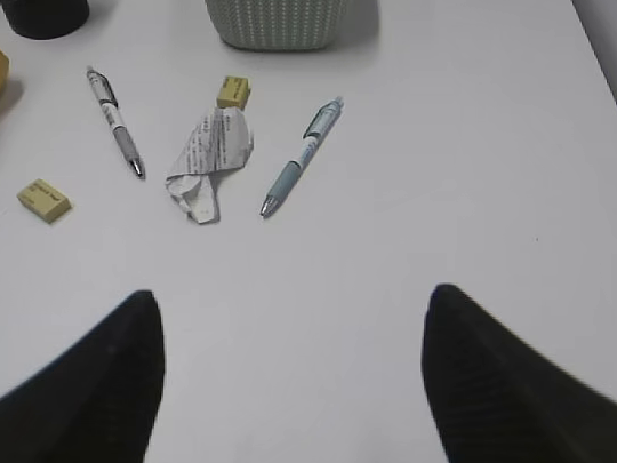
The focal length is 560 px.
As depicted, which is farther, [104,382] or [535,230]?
[535,230]

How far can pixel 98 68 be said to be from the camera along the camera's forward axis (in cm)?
51.1

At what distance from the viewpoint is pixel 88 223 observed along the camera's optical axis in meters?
0.408

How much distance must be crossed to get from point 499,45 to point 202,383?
0.423 m

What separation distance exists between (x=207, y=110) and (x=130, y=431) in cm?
41.1

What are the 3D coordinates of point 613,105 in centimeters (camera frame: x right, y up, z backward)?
(26.9, 11.1, -49.8)

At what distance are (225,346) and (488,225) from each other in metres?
0.209

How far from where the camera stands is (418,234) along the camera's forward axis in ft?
1.342

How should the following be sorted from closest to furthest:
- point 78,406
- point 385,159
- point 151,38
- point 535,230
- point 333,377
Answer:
point 78,406 < point 333,377 < point 535,230 < point 385,159 < point 151,38

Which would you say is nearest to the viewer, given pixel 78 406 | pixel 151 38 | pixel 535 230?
pixel 78 406

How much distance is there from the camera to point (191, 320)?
365 mm

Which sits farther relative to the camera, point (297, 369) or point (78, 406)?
point (297, 369)

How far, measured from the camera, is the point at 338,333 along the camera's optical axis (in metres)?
0.362

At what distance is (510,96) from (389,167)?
14.5 cm

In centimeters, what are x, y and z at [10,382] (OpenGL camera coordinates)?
(-17.8, -9.0, -33.9)

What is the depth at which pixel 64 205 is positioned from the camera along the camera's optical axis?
0.410 metres

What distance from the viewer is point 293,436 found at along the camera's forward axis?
1.066 feet

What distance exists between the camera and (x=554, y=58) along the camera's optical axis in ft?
1.756

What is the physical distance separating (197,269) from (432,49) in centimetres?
32.0

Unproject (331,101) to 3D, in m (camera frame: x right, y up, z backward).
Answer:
(0.021, 0.115, -0.489)

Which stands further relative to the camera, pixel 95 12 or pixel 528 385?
pixel 95 12

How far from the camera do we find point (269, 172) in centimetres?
44.2

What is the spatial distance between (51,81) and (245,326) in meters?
0.302
